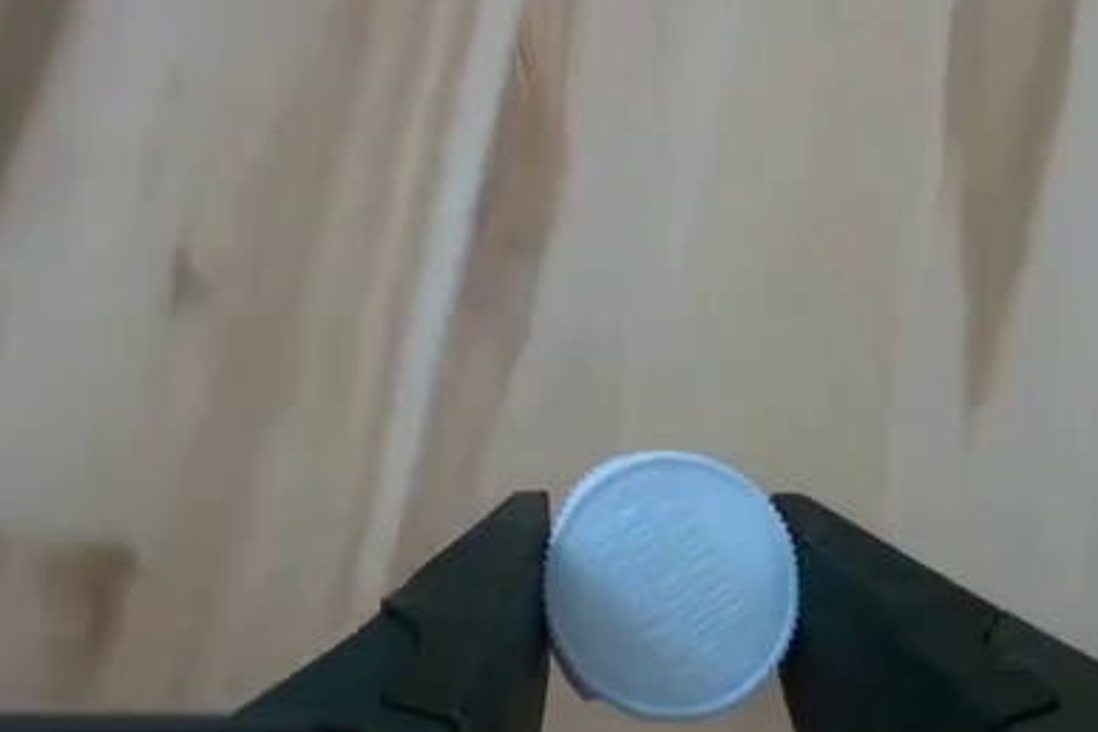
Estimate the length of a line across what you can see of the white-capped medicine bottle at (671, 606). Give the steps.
True size ≈ 2.6 cm
Endpoints: (671, 452), (671, 719)
Apparent size = 719 - 452 = 267 px
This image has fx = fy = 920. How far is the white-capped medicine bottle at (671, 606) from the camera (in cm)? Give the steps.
Distance = focal length * true size / apparent size = 920 * 2.6 / 267 = 9.0 cm
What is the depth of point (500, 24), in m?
0.19
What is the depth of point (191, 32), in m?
0.19
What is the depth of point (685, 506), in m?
0.09
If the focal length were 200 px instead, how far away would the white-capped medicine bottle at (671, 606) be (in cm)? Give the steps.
Distance = focal length * true size / apparent size = 200 * 2.6 / 267 = 1.9 cm
